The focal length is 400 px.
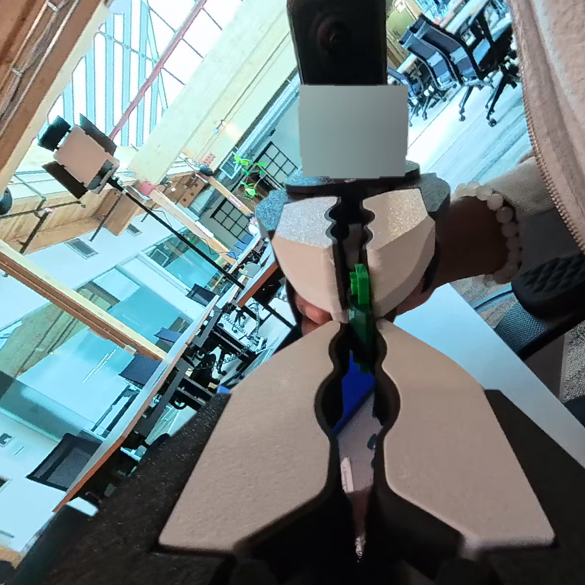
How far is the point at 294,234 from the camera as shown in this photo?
0.159 metres

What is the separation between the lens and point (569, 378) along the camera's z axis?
3.396 feet

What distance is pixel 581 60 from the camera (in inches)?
6.39

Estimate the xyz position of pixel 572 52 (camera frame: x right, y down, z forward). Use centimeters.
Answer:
(11.6, -9.6, 16.4)

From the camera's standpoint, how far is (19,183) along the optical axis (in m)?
5.416

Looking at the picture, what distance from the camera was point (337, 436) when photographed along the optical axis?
1.473 ft

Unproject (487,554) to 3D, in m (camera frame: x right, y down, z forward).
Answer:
(0.030, 0.040, 0.052)

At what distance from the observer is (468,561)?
51mm

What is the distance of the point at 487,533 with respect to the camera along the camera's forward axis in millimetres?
55

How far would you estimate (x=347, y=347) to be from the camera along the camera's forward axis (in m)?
0.121

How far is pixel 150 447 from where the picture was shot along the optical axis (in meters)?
3.098

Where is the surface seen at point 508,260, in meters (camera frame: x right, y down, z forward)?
(0.162, -0.022, 0.283)
